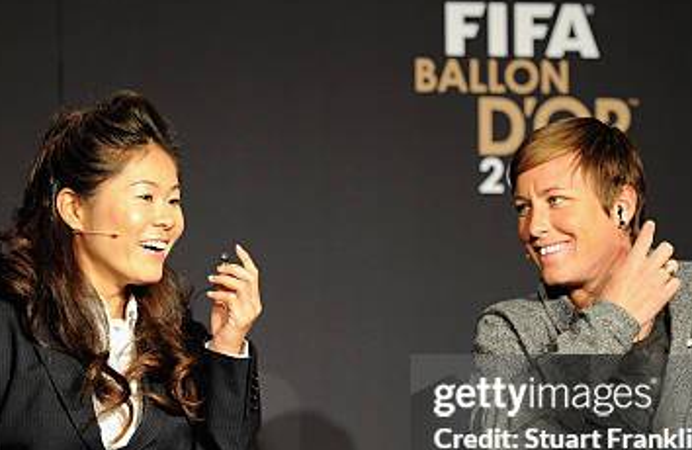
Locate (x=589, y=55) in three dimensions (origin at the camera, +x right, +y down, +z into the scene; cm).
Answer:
(62, -43, 934)

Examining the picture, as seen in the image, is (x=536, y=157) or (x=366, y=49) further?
(x=366, y=49)

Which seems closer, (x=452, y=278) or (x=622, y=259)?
(x=622, y=259)

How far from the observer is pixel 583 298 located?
22.0 feet

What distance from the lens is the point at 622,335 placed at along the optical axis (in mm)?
6199

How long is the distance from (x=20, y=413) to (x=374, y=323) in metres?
3.08

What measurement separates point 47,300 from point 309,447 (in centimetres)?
281

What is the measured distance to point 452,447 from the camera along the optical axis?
9.00 meters

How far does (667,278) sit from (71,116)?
1071 mm

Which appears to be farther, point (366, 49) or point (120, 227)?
point (366, 49)

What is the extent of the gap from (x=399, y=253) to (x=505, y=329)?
2555 millimetres

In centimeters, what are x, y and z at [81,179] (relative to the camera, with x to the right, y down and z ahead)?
(-45, -8, 628)

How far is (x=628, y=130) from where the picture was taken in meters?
9.33

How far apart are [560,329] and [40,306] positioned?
973 mm

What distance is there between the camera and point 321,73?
9148 millimetres

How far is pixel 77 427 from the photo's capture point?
239 inches

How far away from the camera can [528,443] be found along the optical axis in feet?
20.6

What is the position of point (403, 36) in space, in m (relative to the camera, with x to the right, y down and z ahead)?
(0.14, -0.47, 9.21)

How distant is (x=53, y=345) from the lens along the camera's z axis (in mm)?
6160

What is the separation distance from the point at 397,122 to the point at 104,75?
757 mm

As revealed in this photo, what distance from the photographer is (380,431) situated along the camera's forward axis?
903cm
